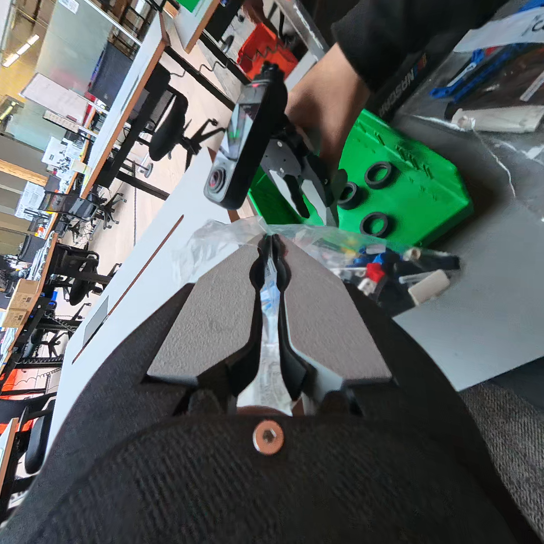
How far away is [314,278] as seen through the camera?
98 millimetres

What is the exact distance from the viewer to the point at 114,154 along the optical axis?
176.7 centimetres

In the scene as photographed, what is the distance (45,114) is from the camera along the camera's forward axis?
113.88 inches

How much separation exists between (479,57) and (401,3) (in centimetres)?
25.0

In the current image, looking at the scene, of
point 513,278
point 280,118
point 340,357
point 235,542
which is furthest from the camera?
point 513,278

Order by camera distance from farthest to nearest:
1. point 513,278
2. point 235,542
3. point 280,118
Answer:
point 513,278 > point 280,118 > point 235,542

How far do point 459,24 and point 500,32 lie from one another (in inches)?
8.71

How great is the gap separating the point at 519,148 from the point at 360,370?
0.383 meters

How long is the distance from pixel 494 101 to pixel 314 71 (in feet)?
0.821

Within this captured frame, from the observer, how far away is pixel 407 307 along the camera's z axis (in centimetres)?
19.7

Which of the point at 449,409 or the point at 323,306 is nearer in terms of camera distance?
the point at 449,409

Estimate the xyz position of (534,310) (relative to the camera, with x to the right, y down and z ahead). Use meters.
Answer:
(0.261, 0.037, 0.258)

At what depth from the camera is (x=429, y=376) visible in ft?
0.218

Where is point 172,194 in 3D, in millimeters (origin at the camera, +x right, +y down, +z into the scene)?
(-317, -250, 800)

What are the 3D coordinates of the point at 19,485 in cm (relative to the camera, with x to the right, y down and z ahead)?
(-159.5, 133.8, 168.1)

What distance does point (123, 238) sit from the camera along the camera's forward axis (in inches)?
149.96

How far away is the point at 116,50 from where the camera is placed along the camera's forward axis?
1.890 m

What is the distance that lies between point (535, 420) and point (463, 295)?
2.388 feet

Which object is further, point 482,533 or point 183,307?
point 183,307

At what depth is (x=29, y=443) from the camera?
1893 millimetres

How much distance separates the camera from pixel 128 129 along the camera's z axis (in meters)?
1.682

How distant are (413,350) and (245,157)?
20.4 cm

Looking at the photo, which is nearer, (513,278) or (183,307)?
(183,307)
